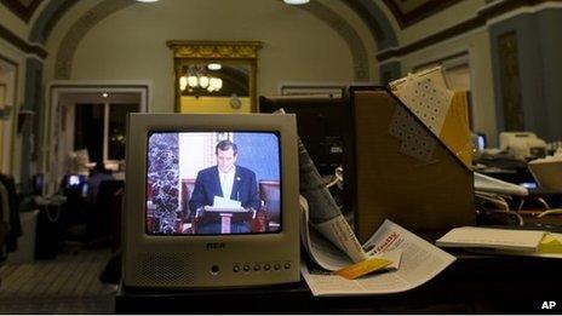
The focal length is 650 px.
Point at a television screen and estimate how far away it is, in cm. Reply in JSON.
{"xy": [213, 183], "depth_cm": 91.8}
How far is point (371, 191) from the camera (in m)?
1.11
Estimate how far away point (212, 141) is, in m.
0.93
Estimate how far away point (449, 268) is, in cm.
89.5
